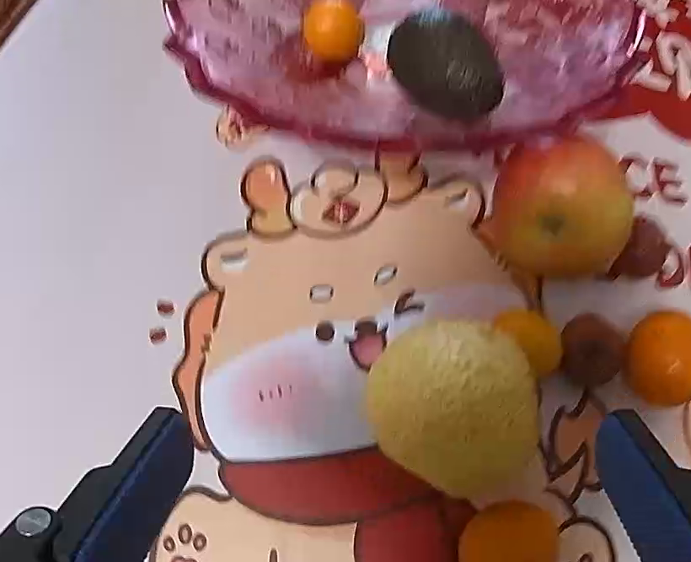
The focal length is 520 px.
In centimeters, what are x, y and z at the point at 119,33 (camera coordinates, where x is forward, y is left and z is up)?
(35.6, 18.7, 19.7)

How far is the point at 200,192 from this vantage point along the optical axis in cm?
28.1

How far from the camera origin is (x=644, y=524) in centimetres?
8.2

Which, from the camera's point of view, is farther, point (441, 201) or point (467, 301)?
point (441, 201)

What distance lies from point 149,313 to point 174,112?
0.137m

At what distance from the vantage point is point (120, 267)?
0.871 ft

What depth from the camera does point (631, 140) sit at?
0.925 ft

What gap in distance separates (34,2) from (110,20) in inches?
46.63

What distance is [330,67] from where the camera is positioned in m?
0.310

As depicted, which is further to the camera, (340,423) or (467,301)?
(467,301)

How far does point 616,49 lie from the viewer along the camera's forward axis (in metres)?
0.232

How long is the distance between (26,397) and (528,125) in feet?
0.932

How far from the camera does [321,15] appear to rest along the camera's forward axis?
28.6 centimetres

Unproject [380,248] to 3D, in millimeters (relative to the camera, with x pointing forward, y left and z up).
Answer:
(260, -17, 16)

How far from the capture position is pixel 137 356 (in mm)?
243

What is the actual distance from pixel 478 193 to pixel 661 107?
0.162 meters

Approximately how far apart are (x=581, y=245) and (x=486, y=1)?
22.0cm

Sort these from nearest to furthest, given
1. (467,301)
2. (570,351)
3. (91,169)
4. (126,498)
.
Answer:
(126,498) → (570,351) → (467,301) → (91,169)

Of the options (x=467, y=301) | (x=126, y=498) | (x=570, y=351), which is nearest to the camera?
(x=126, y=498)

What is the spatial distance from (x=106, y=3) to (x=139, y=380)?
345mm

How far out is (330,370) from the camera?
0.772ft

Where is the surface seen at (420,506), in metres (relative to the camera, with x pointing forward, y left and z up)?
(0.207, -0.031, -0.097)
